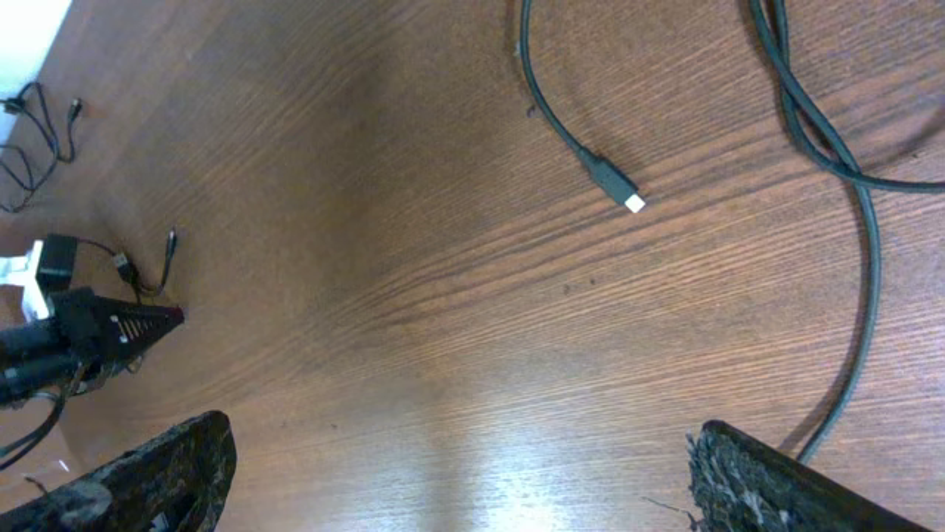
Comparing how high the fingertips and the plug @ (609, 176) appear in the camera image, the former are lower.
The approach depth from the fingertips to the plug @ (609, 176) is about 6.3 in.
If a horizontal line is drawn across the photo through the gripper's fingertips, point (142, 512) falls below it.
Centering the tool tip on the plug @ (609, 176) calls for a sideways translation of 2.7 in right.
